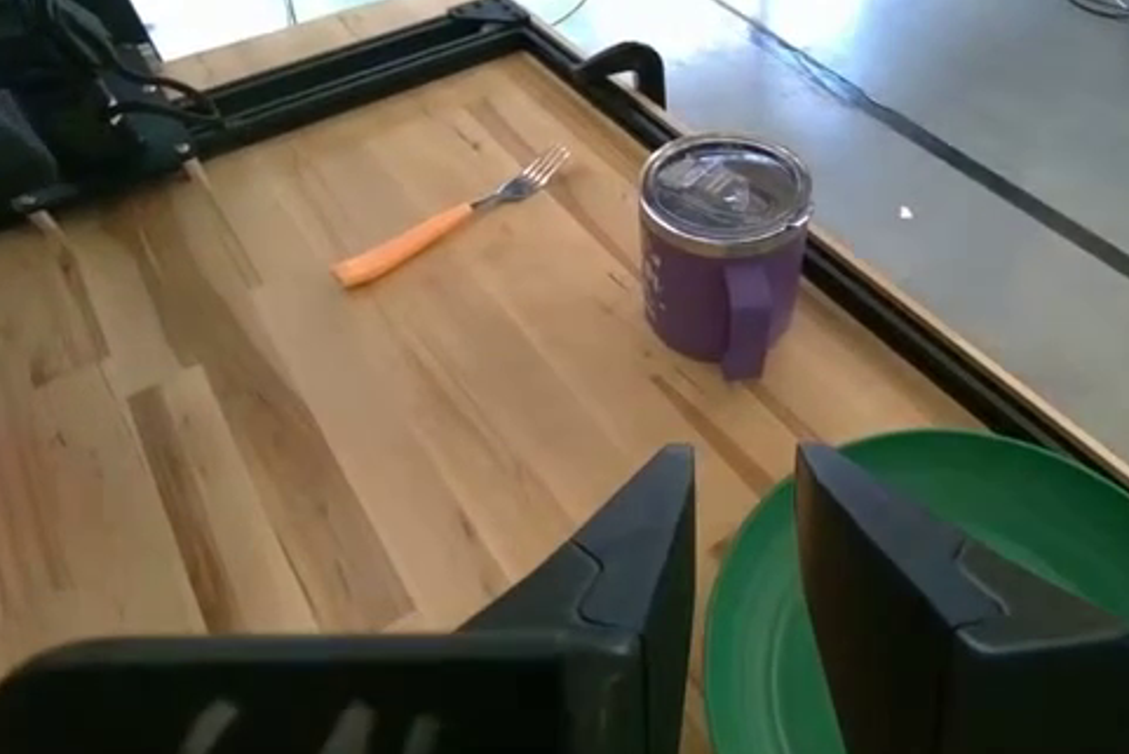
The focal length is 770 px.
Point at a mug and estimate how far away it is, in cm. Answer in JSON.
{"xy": [726, 186], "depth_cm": 44.6}
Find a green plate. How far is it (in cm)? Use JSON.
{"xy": [1033, 506], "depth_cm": 40.6}
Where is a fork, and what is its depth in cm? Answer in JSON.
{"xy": [355, 271], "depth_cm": 53.7}
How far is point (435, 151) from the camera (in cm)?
64.5
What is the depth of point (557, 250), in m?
0.566
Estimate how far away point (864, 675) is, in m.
0.078
